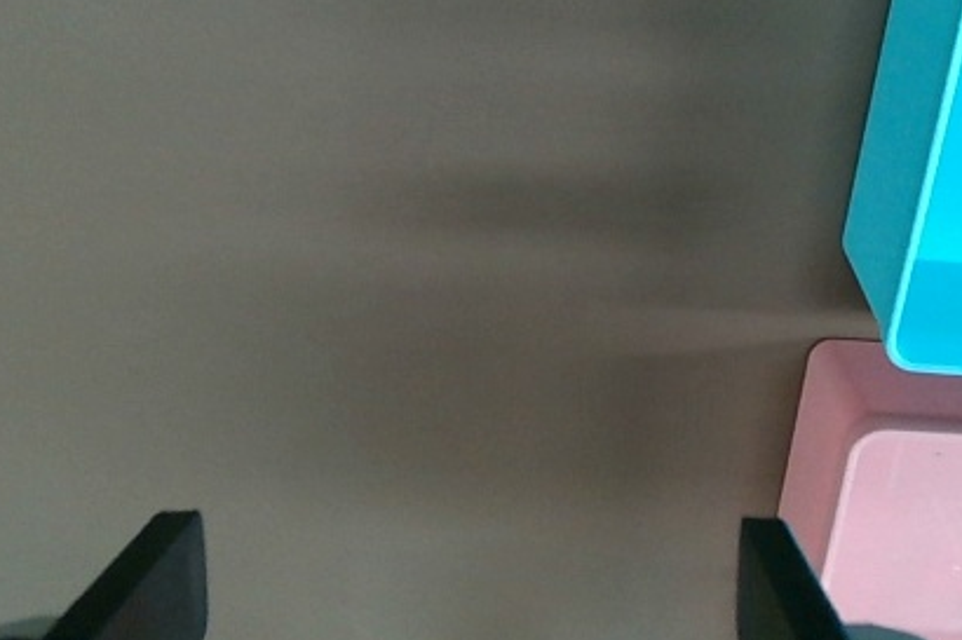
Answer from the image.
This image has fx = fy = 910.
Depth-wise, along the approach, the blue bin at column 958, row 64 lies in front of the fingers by 19.5 cm.
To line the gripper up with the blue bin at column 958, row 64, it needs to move 17.3 cm to the right.
